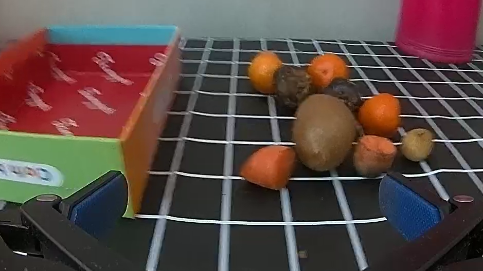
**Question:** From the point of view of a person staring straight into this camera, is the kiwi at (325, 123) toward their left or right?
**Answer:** left

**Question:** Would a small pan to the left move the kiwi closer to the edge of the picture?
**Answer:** yes

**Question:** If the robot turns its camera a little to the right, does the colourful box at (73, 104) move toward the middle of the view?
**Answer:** no

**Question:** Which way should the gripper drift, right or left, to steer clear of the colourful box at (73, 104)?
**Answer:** right

